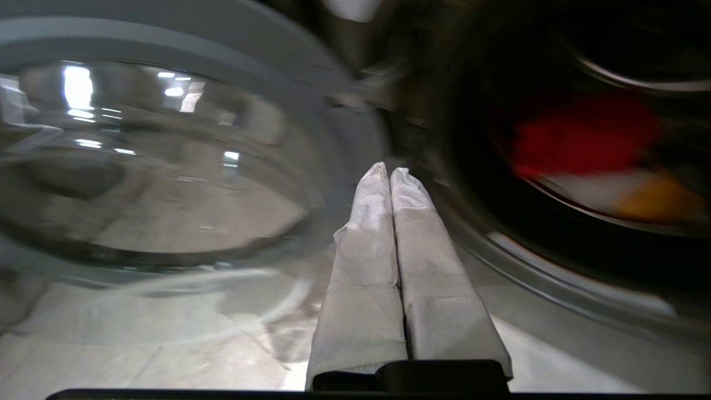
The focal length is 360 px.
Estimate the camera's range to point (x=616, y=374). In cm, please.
About 70.8 centimeters.
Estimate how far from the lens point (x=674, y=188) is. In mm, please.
Roughly 508 millimeters from the viewpoint.
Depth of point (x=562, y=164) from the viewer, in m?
Roughly 0.521 meters from the viewpoint.
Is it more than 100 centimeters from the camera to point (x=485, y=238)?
no
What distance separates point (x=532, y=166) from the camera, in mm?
548 millimeters, roughly.
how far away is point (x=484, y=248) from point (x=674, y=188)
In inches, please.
About 10.8 inches apart.
